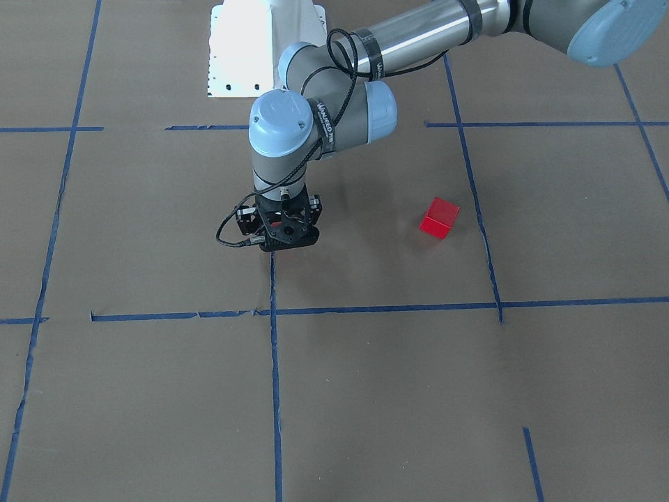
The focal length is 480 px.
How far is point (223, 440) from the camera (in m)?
0.747
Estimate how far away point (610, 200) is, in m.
0.962
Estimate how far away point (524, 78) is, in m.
1.077
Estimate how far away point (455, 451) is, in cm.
75.4
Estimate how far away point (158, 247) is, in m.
0.879
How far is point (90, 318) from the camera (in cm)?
81.6
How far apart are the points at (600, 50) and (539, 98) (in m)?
0.427
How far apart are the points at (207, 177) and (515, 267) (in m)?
0.607
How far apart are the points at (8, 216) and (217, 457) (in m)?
0.584
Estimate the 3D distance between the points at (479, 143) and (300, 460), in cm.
71.5
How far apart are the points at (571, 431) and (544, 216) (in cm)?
39.4
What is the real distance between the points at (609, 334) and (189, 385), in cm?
72.7
